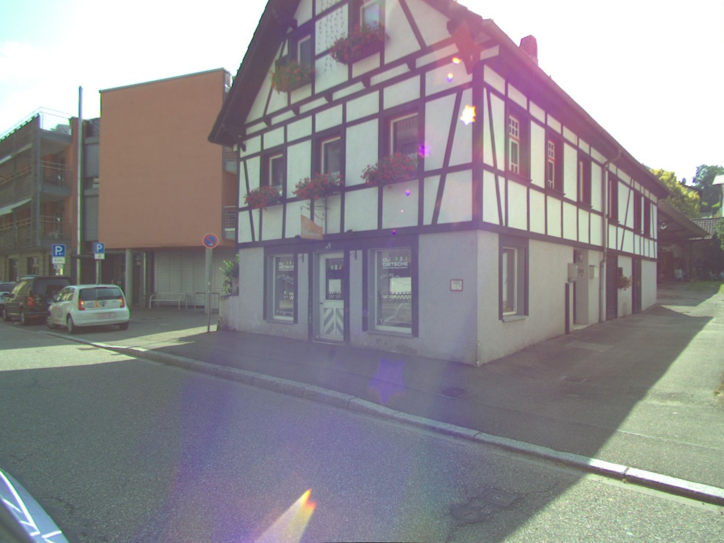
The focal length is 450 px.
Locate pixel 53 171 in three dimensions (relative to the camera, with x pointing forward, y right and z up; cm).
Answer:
(2863, -1920, 605)

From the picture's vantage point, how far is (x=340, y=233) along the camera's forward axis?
991 cm

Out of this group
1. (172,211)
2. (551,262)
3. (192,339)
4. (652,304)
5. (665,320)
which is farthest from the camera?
(172,211)

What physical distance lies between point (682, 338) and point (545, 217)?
422 centimetres

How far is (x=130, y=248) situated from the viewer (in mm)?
21616

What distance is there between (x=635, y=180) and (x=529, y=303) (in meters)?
10.3

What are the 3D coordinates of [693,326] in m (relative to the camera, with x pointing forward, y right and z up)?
(11.99, 8.95, -1.43)

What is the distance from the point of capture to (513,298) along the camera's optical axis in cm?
934

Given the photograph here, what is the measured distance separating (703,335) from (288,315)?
10131 millimetres

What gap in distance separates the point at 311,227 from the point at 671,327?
9.95m

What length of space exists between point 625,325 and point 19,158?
101 ft

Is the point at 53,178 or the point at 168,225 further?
the point at 53,178

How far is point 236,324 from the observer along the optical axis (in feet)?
42.2

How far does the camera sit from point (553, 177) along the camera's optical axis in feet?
34.7

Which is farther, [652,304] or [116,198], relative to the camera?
[116,198]

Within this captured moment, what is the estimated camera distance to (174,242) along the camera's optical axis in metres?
20.7

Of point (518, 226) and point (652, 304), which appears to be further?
point (652, 304)

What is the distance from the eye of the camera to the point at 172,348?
10.3 metres

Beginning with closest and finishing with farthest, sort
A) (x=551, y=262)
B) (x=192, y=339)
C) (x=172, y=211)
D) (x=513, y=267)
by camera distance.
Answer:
(x=513, y=267) → (x=551, y=262) → (x=192, y=339) → (x=172, y=211)

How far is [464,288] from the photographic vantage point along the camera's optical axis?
25.6ft

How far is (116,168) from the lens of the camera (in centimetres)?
2210

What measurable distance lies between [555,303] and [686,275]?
3634 centimetres

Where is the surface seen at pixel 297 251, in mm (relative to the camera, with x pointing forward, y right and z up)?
(10935, -1542, 473)
